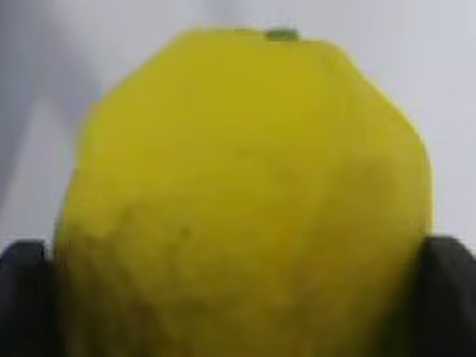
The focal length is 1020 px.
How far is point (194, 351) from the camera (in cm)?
10.4
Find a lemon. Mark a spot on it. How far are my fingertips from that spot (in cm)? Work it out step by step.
Where the fingertips would meet: at (230, 311), depth ~ 12.1 cm
Lemon: at (242, 233), depth ~ 10.2 cm
Ahead = object depth - fingertip depth = 10.2 - 12.1 = -1.9 cm
Right of the fingertips ~ 0.1 cm
Down from the fingertips ~ -1.2 cm
Distance = sqrt(ahead**2 + right**2 + down**2) = sqrt((-1.9)**2 + 0.1**2 + (-1.2)**2) = 2.2 cm
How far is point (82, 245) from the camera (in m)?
0.109
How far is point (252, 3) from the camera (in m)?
0.287
